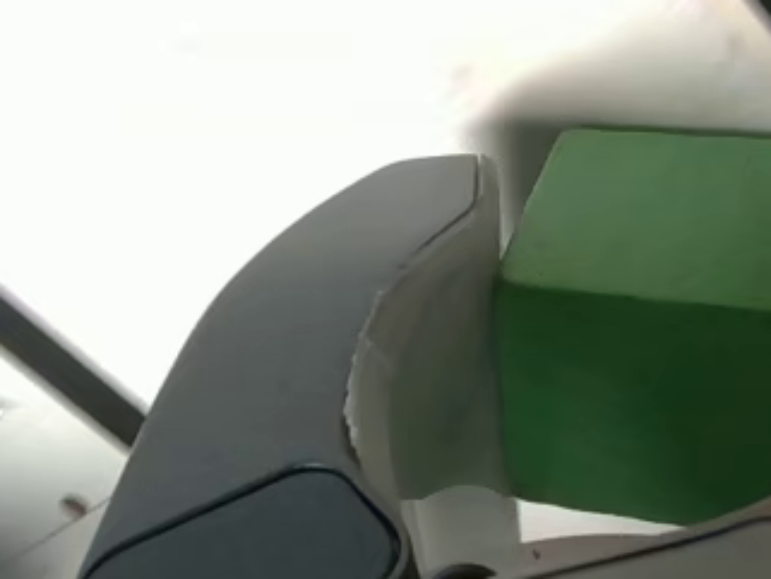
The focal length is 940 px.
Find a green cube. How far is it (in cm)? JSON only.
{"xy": [661, 313], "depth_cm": 10.9}
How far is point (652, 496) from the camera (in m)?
0.123
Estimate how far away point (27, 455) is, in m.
0.252
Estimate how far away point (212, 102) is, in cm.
16.5
